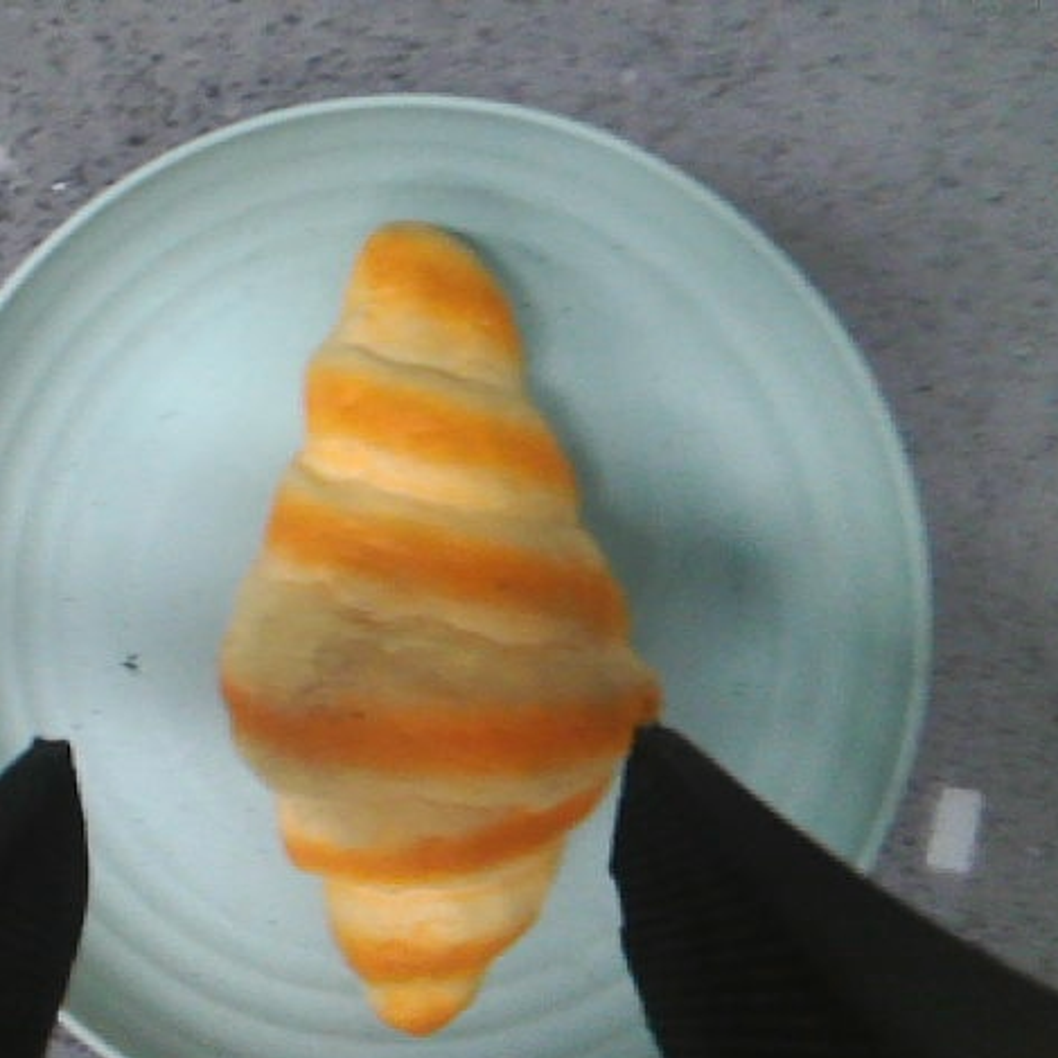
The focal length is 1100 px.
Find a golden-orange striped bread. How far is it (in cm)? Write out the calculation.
Position in the image: (436, 686)
Edge pixels: (227, 699), (601, 553)
Span in the image = √((601 − 227)² + (699 − 553)²) = 401 px
Actual span ≈ 7.4 cm
Distance from the camera = focal length × actual span ÷ span in the image = 1100 × 7.4 ÷ 401 = 20.3 cm
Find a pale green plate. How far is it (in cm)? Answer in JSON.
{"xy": [111, 429], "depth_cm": 22.3}
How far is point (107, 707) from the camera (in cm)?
22.6
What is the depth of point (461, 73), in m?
0.234
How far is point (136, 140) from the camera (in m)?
0.226
